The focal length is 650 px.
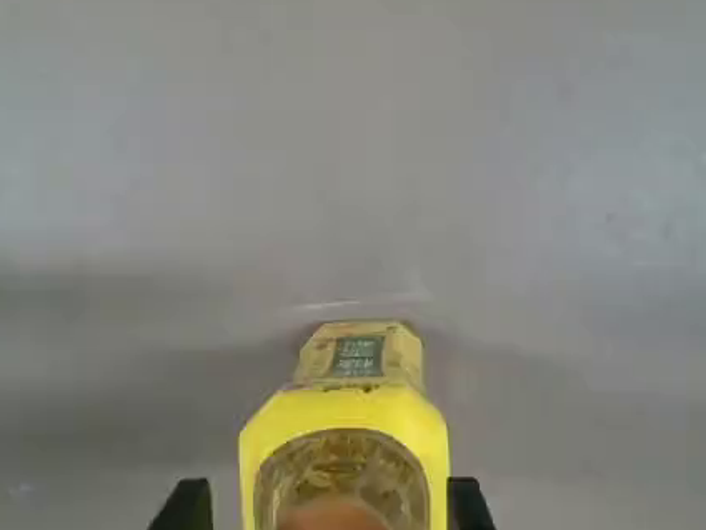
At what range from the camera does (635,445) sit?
1.103ft

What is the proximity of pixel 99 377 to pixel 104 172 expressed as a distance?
0.356 ft

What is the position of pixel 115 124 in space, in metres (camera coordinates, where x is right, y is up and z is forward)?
(-0.123, 0.073, 0.338)

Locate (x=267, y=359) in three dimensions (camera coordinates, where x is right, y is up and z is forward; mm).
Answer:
(-45, -50, 341)

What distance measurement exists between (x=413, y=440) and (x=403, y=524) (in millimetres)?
24

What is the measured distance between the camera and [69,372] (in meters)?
0.346

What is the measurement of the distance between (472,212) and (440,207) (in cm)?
1.7

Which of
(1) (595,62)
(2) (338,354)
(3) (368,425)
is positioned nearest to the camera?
(3) (368,425)

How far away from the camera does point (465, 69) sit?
33.0cm

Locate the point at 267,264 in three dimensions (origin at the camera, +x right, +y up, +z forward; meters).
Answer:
(-0.045, 0.000, 0.339)

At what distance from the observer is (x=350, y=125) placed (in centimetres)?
33.3

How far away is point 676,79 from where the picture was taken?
32.6 centimetres

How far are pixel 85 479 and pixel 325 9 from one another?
27.9 cm

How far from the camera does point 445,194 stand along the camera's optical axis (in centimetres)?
33.4

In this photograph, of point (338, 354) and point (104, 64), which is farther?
point (104, 64)

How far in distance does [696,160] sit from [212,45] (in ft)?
0.843

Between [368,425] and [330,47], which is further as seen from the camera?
[330,47]

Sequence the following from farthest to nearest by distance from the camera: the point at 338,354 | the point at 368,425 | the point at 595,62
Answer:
1. the point at 595,62
2. the point at 338,354
3. the point at 368,425

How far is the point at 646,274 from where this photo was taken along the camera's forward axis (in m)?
0.332

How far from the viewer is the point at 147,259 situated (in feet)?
1.120

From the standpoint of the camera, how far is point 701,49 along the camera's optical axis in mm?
325

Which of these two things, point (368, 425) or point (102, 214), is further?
point (102, 214)

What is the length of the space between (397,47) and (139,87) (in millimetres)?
135
